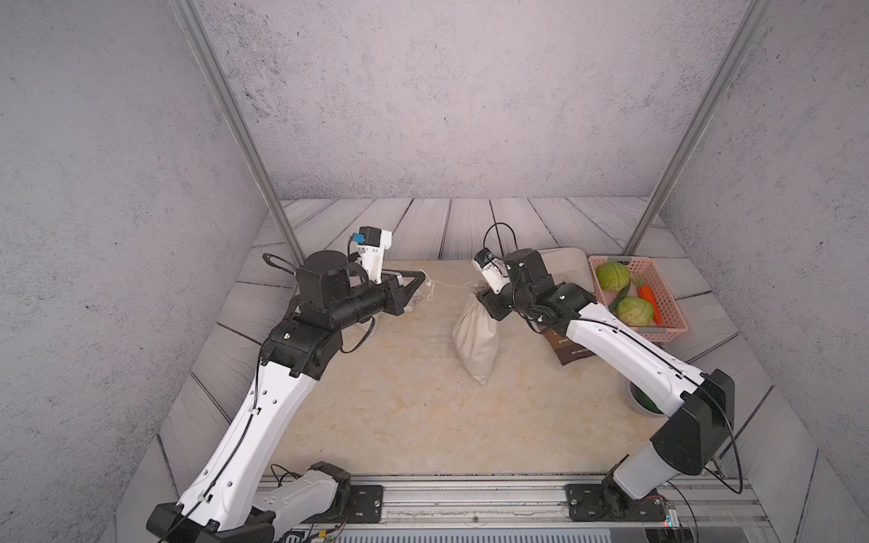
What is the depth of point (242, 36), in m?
0.760
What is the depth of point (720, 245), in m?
0.847
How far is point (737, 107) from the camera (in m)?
0.790
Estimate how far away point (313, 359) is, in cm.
45.0
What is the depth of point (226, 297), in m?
0.850
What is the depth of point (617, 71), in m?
0.818
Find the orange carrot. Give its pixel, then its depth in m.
(645, 292), 1.104 m
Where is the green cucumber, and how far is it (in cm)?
(623, 292), 111.8 cm
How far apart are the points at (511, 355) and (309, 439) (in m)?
0.574
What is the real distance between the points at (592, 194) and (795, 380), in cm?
66.2
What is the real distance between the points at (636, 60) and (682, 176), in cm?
36.2
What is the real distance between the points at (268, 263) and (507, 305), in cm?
43.3
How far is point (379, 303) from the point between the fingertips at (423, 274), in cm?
11.6
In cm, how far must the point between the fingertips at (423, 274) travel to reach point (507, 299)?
17.7
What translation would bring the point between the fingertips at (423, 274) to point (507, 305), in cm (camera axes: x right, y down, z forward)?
16.5, 6.0, 5.2
